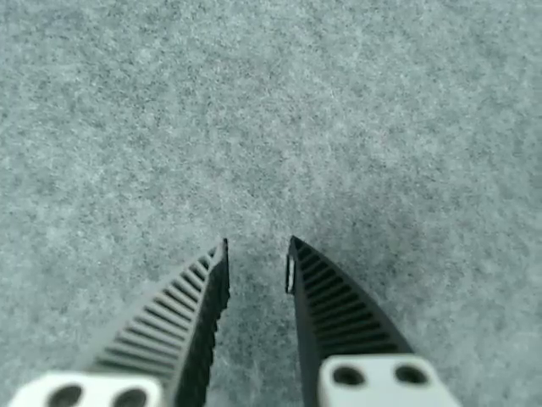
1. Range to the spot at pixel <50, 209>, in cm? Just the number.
15.4
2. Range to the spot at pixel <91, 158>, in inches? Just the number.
6.2
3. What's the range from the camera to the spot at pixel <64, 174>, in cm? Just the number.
15.6
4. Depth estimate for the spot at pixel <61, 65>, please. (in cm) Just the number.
15.8
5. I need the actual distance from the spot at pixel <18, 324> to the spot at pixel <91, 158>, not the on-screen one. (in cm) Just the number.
7.1
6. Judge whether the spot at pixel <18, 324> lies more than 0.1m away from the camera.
Yes.
